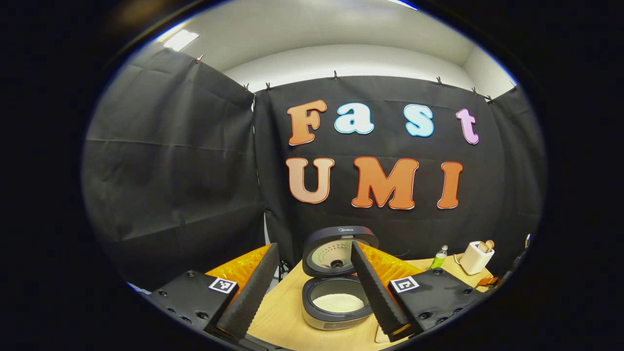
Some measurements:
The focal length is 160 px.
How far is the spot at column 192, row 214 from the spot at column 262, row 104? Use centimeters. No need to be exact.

102 cm

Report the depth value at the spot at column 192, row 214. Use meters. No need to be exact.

0.56 m

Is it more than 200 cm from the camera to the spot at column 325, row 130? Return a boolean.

false

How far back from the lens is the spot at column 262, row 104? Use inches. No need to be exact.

42 in

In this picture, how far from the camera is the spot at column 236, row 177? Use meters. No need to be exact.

0.89 m

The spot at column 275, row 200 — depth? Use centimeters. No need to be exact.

109 cm

